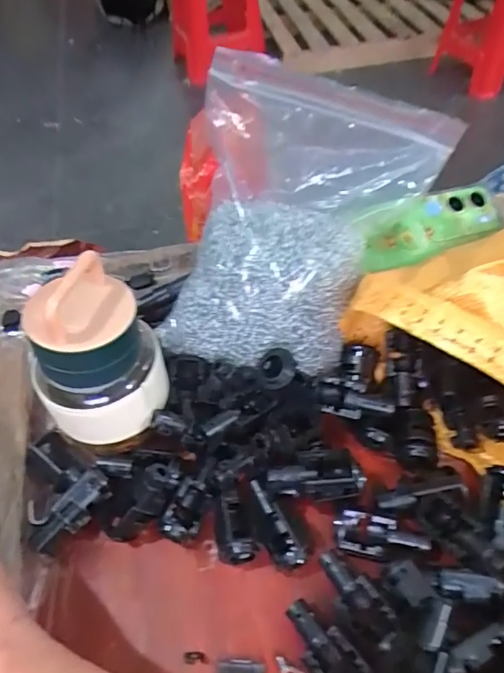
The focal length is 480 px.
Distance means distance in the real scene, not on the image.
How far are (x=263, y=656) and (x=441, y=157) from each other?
1.053 ft

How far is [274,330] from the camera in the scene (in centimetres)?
31.5

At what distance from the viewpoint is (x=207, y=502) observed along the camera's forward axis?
11.98 inches

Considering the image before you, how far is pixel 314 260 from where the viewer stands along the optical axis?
0.308 m

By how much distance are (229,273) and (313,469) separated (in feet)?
0.437

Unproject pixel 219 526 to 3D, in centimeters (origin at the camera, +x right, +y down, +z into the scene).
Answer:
(-2.0, 11.3, 28.9)

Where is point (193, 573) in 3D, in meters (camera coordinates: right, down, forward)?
(-0.035, 0.142, 0.289)

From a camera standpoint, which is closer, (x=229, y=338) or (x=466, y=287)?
(x=466, y=287)

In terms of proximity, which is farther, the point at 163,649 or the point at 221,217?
the point at 221,217

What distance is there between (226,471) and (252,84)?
0.773 ft

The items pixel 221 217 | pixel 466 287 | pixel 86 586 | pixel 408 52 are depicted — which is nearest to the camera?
pixel 466 287

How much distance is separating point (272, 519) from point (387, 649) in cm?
8.8

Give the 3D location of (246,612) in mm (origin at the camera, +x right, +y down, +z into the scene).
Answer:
(-3, 156, 273)

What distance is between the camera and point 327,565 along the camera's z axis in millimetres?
268

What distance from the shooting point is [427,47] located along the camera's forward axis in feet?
6.843

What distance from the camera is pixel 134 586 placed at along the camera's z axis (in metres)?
0.287

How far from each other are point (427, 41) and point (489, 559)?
7.815 ft

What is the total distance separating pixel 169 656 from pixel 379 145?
0.335m

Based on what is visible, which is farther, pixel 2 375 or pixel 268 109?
pixel 2 375

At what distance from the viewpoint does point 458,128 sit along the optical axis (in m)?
0.311

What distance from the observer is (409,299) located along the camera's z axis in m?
0.258

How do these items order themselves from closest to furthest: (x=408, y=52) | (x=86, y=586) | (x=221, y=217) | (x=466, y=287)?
(x=466, y=287) < (x=86, y=586) < (x=221, y=217) < (x=408, y=52)

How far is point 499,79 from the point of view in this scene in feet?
5.730
